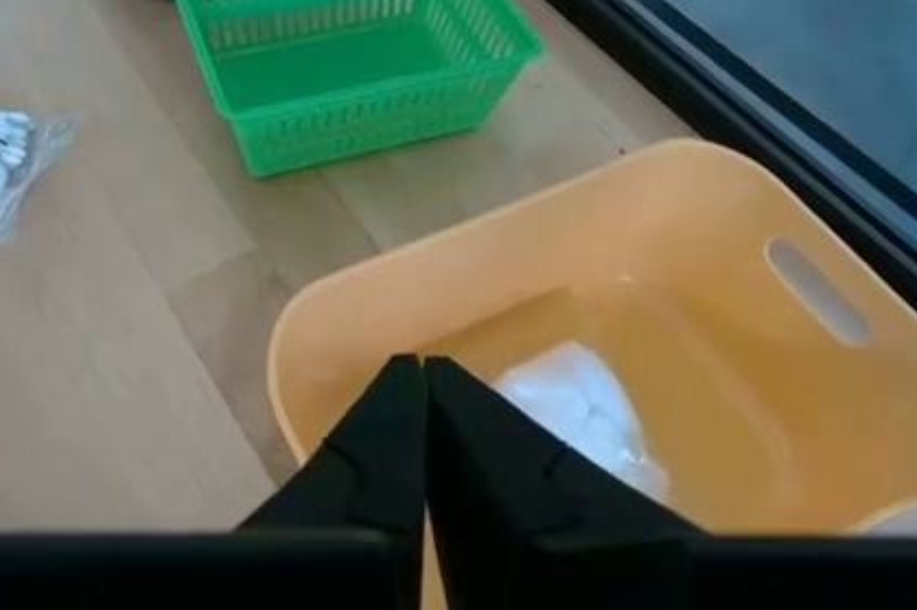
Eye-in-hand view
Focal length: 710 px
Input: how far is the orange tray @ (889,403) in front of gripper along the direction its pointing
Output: 0.117 metres
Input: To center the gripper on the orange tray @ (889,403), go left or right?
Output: right
